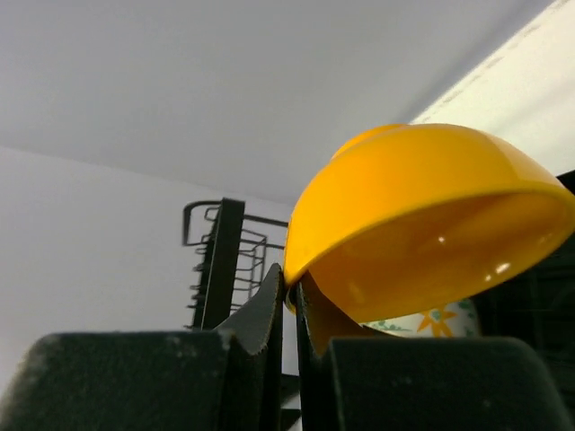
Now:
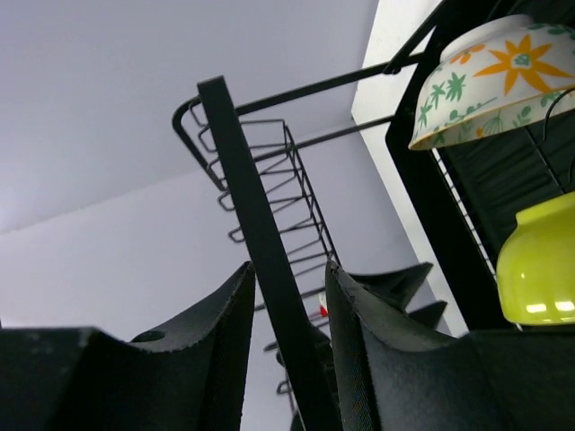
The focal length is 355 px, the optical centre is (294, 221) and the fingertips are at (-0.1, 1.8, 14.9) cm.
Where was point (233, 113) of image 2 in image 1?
[240, 227]
